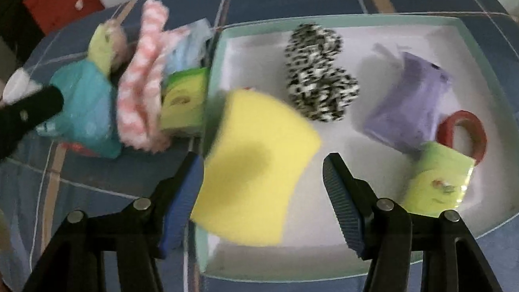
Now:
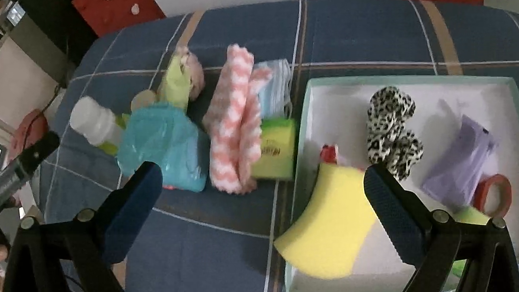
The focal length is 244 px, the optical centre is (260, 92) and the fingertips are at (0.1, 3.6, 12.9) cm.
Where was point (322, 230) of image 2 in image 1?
[233, 177]
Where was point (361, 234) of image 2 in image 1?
[286, 185]
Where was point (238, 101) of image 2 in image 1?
[146, 47]
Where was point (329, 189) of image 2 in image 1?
[233, 119]
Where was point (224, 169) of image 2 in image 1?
[130, 119]
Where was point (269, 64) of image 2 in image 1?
[189, 25]
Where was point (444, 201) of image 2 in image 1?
[397, 145]
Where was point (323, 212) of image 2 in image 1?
[228, 151]
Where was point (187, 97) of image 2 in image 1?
[109, 64]
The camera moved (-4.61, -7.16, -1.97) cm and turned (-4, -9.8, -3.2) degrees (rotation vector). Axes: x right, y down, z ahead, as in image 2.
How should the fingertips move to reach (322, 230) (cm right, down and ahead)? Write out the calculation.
Match in image 1: (233, 177)
Lens distortion: too large to triangulate
Depth by eye ≈ 16.6 cm
Right of the camera ≈ 4.9 cm
Down from the camera ≈ 10.9 cm
From the fingertips = (right, down, depth) − fingertips = (4.9, 10.9, 16.6) − (0.1, 3.6, 12.9) = (4.8, 7.3, 3.7) cm
Between the fingers? no
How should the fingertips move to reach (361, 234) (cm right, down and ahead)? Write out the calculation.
Match in image 1: (286, 185)
Lens distortion: too large to triangulate
Depth by eye ≈ 16.9 cm
Right of the camera ≈ 8.5 cm
Down from the camera ≈ 12.1 cm
From the fingertips = (right, down, depth) − fingertips = (8.5, 12.1, 16.9) − (0.1, 3.6, 12.9) = (8.4, 8.5, 4.0) cm
Between the fingers? no
